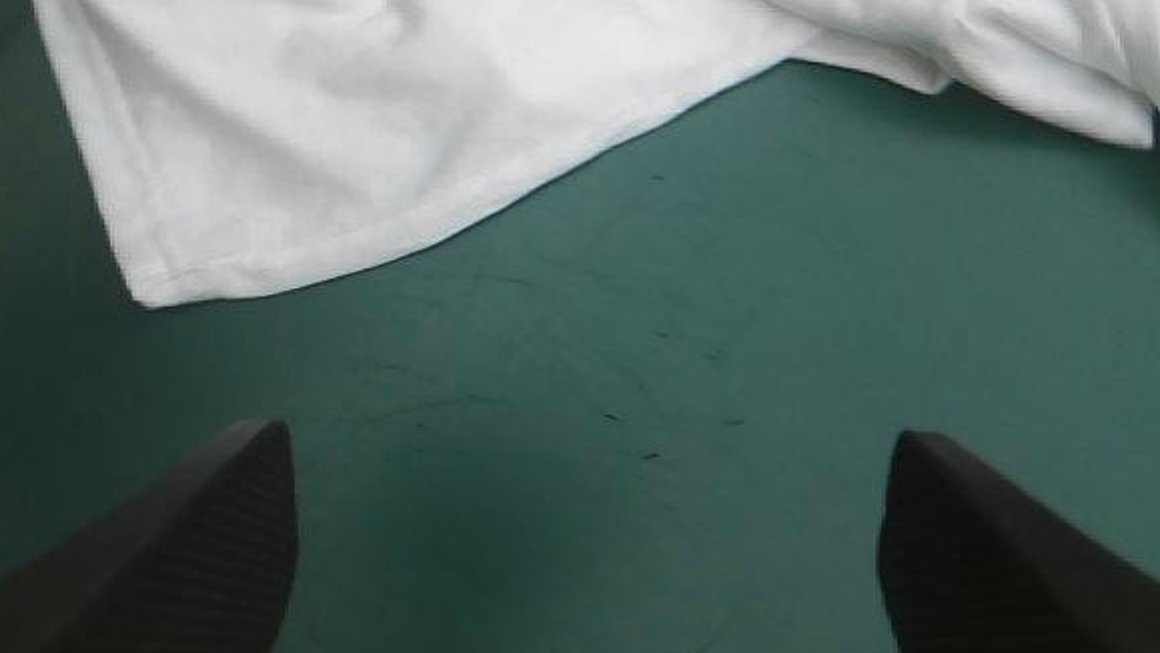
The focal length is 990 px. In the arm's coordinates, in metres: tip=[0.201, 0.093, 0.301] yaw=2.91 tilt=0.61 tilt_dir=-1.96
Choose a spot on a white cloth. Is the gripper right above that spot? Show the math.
White cloth: pixel (339, 23)
Going straight down, the gripper lands at: (509, 485)
Error right in the image ≈ -0.068 m
Error up in the image ≈ 0.161 m
Image right, in the arm's axes = (cos(yaw), sin(yaw)) = (cos(2.91), sin(2.91)) = (-0.973, 0.230)
Image up, in the arm's axes = (-sin(yaw), cos(yaw)) = (-0.230, -0.973)
Move = error right × image right + error up × image up = -0.068 × (-0.973, 0.230) + 0.161 × (-0.230, -0.973) = (0.029, -0.172) m
New position = tip + move = (0.201, 0.093) + (0.029, -0.172) = (0.230, -0.079) m
Distance to move = √(0.029² + (-0.172)²) = 0.174 m
Lined up (within 0.02 m)? 0.174 ≥ 0.02, so no
